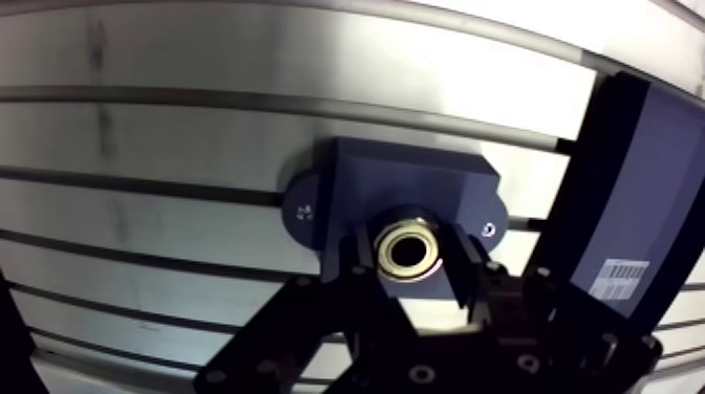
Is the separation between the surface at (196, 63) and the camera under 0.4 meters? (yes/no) Yes
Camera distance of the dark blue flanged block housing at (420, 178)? About 171 millimeters
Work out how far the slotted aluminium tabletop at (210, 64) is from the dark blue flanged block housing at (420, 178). About 106 millimeters
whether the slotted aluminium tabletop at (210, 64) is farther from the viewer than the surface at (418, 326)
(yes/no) No
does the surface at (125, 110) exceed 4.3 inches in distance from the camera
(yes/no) Yes
